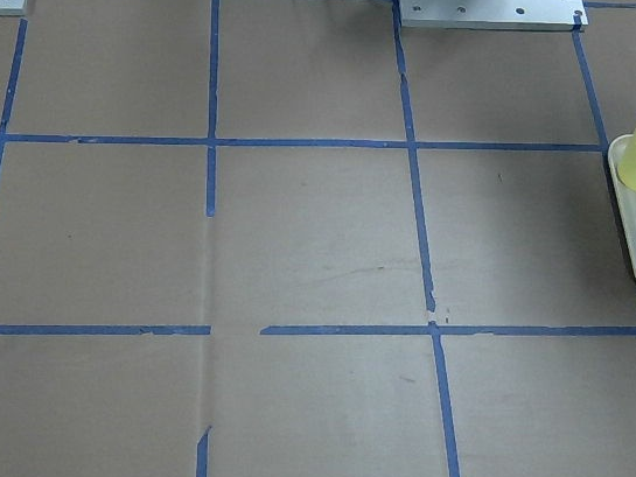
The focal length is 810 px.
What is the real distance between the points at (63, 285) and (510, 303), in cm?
48.4
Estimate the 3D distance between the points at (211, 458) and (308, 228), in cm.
27.3
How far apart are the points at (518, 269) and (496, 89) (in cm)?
25.5
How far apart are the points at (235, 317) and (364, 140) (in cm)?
27.8
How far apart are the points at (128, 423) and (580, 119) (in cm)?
65.5
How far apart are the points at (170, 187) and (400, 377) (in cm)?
33.6
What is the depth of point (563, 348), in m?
0.864
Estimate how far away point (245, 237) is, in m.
0.909
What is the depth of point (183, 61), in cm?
103.1
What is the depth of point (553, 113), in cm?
102.1
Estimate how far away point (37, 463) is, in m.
0.776
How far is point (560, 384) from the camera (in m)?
0.842
